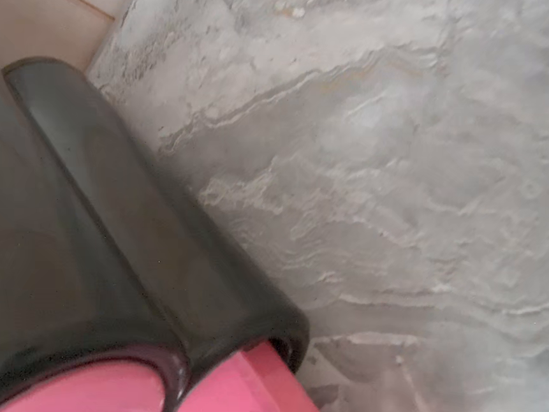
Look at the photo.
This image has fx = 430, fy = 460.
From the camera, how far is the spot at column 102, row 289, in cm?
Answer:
9.3cm
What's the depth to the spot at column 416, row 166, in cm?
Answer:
14.8cm
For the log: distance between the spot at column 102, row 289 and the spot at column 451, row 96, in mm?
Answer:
118mm
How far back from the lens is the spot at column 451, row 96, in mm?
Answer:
145mm
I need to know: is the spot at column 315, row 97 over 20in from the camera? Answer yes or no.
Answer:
No
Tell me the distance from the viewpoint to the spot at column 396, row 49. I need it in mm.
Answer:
158mm
